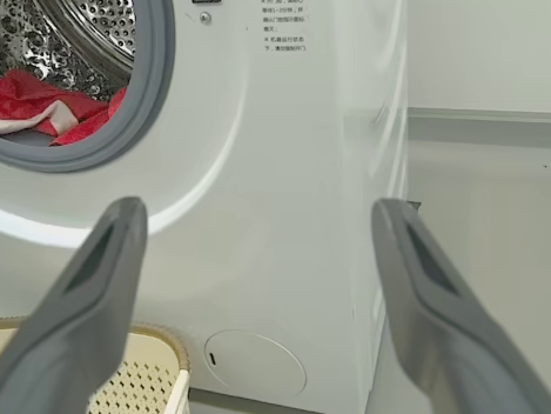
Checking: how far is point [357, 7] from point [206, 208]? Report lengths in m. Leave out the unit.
0.200
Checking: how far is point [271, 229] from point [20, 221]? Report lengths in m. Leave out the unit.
0.279
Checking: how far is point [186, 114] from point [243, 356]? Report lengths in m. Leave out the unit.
0.261
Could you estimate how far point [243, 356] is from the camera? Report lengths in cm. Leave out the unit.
58.8
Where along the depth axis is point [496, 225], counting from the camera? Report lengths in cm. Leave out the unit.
88.1
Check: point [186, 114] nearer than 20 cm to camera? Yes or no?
no
